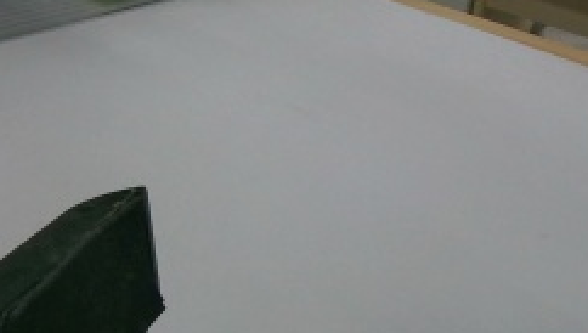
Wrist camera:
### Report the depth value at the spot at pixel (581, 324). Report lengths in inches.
The depth is 7.4 inches.

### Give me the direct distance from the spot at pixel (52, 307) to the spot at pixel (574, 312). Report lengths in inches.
My estimate is 7.5 inches.

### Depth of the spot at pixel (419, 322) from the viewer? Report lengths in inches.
I'd say 7.4 inches.

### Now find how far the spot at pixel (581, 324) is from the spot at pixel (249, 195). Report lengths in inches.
~5.9 inches

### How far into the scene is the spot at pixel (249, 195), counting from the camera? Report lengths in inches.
Estimated at 9.7 inches.

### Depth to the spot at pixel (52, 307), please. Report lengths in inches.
Roughly 2.7 inches.

